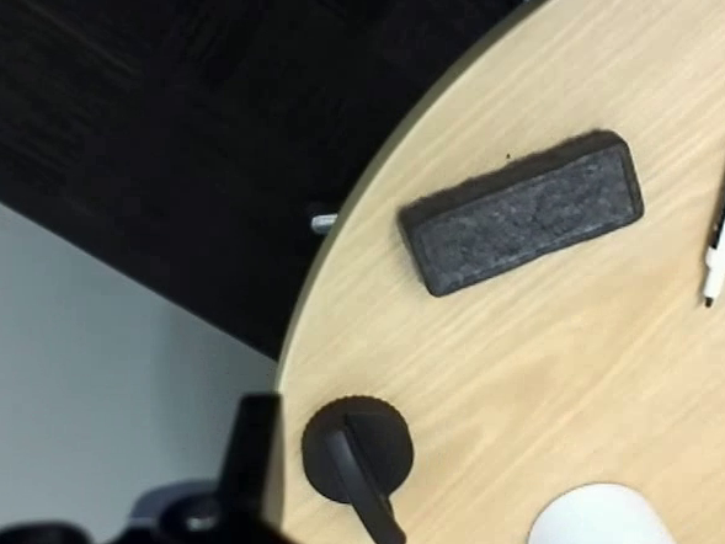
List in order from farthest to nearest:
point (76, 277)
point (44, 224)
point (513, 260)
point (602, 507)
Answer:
point (44, 224), point (76, 277), point (602, 507), point (513, 260)

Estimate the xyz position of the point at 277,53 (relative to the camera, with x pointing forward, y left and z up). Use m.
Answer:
(1.228, 0.114, 0.291)

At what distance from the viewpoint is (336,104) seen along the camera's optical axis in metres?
1.264

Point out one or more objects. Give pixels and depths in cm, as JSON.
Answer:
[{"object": "floor", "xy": [52, 68], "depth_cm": 119.7}]

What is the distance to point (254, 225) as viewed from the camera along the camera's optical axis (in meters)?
1.303

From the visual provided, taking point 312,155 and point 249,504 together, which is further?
point 312,155

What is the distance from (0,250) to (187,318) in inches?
10.26

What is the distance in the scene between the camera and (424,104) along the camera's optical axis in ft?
1.624

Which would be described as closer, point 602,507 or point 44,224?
point 602,507

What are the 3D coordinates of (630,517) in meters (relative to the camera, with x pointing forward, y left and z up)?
(0.564, -0.170, -0.156)

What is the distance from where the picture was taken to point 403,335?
0.535 m

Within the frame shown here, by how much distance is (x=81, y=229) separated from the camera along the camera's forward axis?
1234 millimetres

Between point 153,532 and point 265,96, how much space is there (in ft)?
3.844

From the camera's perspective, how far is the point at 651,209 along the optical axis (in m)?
0.520

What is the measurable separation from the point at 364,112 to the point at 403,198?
793 millimetres

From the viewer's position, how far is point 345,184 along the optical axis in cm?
130.6

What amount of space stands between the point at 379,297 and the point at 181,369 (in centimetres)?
60.2

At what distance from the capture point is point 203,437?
971mm
